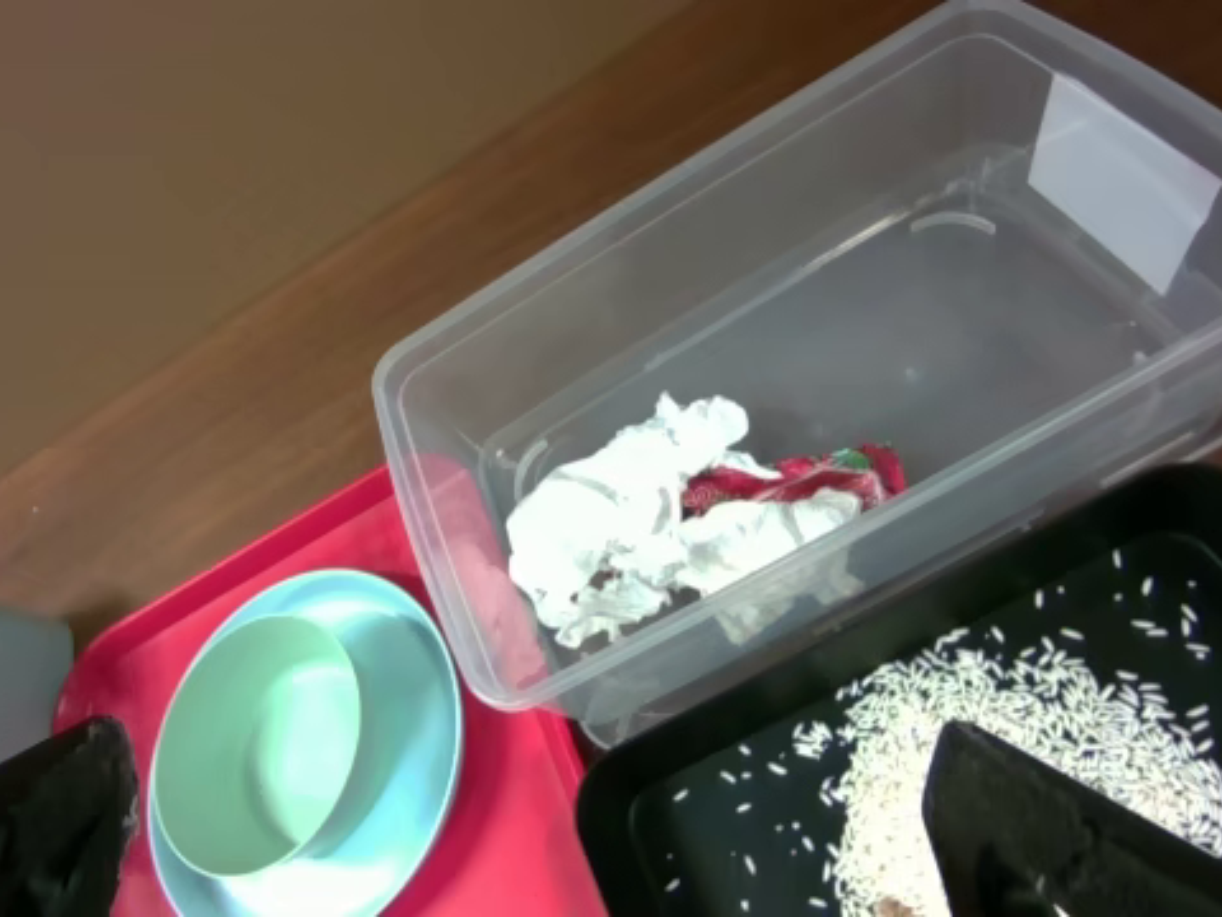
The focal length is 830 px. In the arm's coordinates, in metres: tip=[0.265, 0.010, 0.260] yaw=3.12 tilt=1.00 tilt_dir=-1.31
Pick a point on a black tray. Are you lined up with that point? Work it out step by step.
Black tray: at (1195, 526)
Going straight down, the gripper lands at: (810, 877)
Offset right in the picture ≈ 0.158 m
Offset up in the picture ≈ 0.115 m
Picture right, in the arm's axes = (cos(yaw), sin(yaw)) = (cos(3.12), sin(3.12)) = (-1.000, 0.022)
Picture up, in the arm's axes = (-sin(yaw), cos(yaw)) = (-0.022, -1.000)
Move = offset right × picture right + offset up × picture up = 0.158 × (-1.000, 0.022) + 0.115 × (-0.022, -1.000) = (-0.161, -0.112) m
Target = tip + move = (0.265, 0.010) + (-0.161, -0.112) = (0.104, -0.102) m
Distance to move = √((-0.161)² + (-0.112)²) = 0.196 m
Lined up (within 0.02 m)? 0.196 ≥ 0.02, so no
